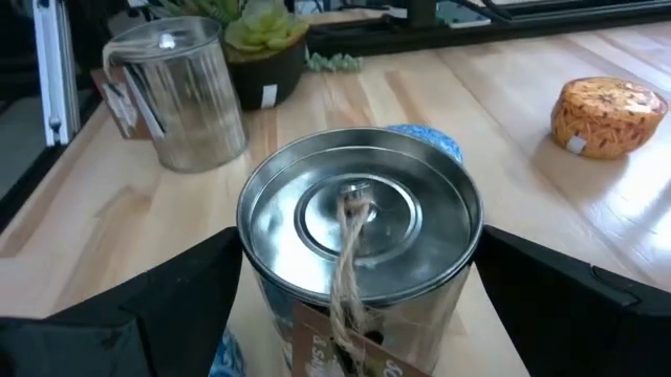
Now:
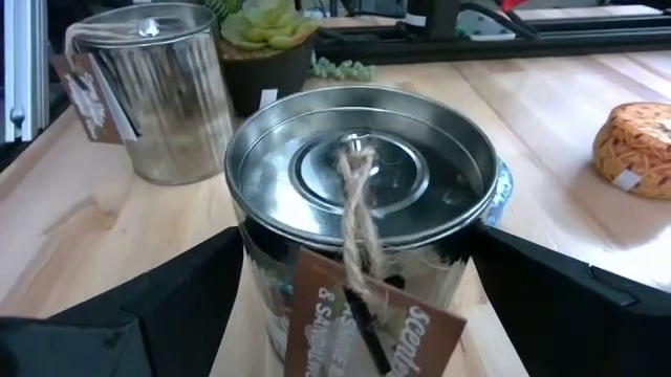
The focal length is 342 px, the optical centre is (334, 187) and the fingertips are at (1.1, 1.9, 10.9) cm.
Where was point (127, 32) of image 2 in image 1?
[150, 46]
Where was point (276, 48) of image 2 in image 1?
[273, 49]
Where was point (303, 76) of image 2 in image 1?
[299, 73]
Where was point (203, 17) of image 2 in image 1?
[212, 29]
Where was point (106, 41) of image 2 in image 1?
[135, 56]
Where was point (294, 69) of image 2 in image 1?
[290, 67]
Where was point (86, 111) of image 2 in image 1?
[120, 114]
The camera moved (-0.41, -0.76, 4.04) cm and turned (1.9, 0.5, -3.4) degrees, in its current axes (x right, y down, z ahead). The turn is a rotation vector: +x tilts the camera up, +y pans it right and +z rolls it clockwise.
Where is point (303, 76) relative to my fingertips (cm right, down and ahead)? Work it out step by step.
In image 1: (299, 73)
Lens distortion: small
Without the rotation = (299, 73) rotated by (-1.9, -0.5, 3.4) degrees = (303, 83)
Shift in y = 83 - 76 = 7 px, too small to triangulate
Depth ≈ 28.6 cm
Right of the camera = (x - centre x) · depth / focal length = (303 - 334) · 28.6 / 342 = -2.6 cm
Down from the camera = (y - centre y) · depth / focal length = (76 - 187) · 28.6 / 342 = -9.3 cm
From the fingertips = (right, down, depth) - fingertips = (-2.6, -9.3, 28.6) - (1.1, 1.9, 10.9) = (-3.7, -11.2, 17.7) cm
Is that point where the fingertips would close? no
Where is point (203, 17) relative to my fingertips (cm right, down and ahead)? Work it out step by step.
In image 1: (212, 29)
Lens distortion: small
Without the rotation = (212, 29) rotated by (-1.9, -0.5, 3.4) degrees = (220, 35)
Shift in y = 35 - 17 = 18 px
Pixels from centre = 35 - 187 = -152 px
Depth = (focal length · move down - pixels from centre · move ahead) / shift = (342 · (-0.76) - (-152) · 4.04) / 18 = (-259.92 - (-614.08)) / 18 = 354.16 / 18 = 19.7 cm
Right of the camera = (x - centre x) · depth / focal length = (203 - 334) · 19.7 / 342 = -7.5 cm
Down from the camera = (y - centre y) · depth / focal length = (17 - 187) · 19.7 / 342 = -9.8 cm
From the fingertips = (right, down, depth) - fingertips = (-7.5, -9.8, 19.7) - (1.1, 1.9, 10.9) = (-8.6, -11.7, 8.8) cm
Is that point where the fingertips would close? no
